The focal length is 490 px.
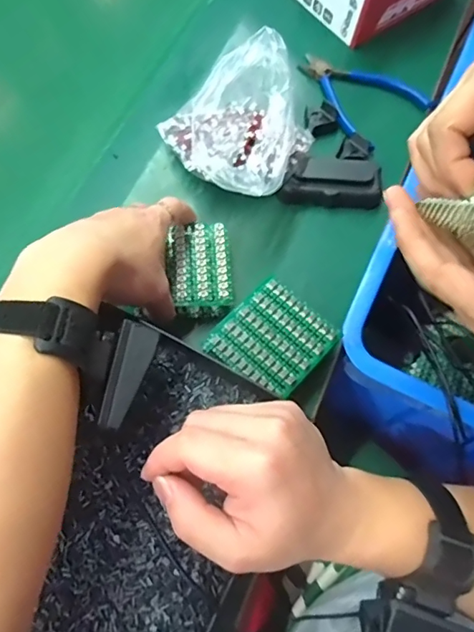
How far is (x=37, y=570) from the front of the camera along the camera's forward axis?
9.11 inches

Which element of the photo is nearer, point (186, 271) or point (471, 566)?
point (471, 566)

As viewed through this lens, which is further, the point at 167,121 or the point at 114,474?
the point at 167,121

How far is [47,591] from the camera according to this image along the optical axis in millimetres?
326

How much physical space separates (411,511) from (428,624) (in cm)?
6.4

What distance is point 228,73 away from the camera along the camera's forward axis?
0.439m

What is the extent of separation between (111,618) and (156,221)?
0.900 ft

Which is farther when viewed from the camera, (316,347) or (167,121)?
(167,121)

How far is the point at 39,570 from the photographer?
0.233m

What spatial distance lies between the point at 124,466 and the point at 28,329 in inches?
5.54

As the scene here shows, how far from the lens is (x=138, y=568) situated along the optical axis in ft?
1.074

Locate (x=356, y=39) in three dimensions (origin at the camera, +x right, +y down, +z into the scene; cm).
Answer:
(14.3, -32.9, 58.8)

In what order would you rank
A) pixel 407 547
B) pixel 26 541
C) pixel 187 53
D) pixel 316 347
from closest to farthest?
pixel 26 541
pixel 407 547
pixel 316 347
pixel 187 53

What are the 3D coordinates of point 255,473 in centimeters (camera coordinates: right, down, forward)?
(0.9, 8.1, 25.5)

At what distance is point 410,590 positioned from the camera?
0.996ft

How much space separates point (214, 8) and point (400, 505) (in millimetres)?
619

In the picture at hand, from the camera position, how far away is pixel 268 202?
0.509 m

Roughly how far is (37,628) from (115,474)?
0.102 meters

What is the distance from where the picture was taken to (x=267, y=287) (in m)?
0.434

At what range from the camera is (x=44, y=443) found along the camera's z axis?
0.816 ft

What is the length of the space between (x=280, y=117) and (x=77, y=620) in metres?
0.413

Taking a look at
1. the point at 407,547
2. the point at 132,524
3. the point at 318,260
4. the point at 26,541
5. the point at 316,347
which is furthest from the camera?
the point at 318,260

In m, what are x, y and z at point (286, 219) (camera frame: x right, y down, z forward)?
(0.051, -0.099, 0.508)
